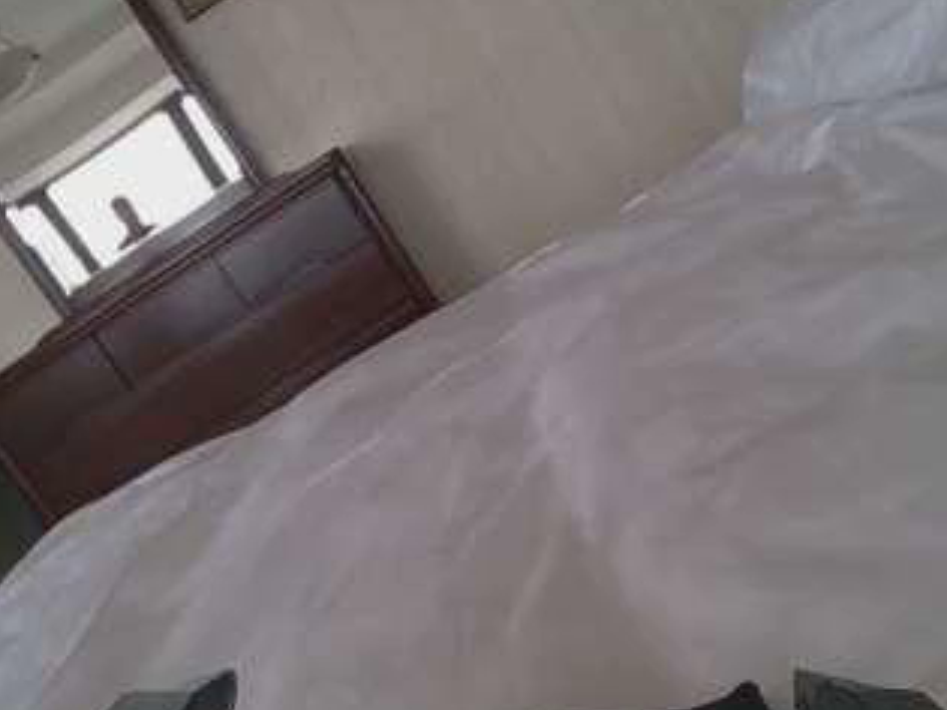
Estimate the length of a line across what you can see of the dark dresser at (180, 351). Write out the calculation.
True size ≈ 112.2 cm
Edges: (3, 462), (384, 225)
Size in pixels = √((384 - 3)² + (462 - 225)²) = 449 px
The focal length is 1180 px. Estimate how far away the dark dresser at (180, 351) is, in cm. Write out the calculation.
Distance from the camera = focal length × true size / size in pixels = 1180 × 112.2 / 449 = 294.9 cm
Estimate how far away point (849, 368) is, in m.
0.524
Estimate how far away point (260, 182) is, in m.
3.264
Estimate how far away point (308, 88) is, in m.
3.251
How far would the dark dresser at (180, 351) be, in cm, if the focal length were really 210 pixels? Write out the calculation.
Distance from the camera = focal length × true size / size in pixels = 210 × 112.2 / 449 = 52.5 cm
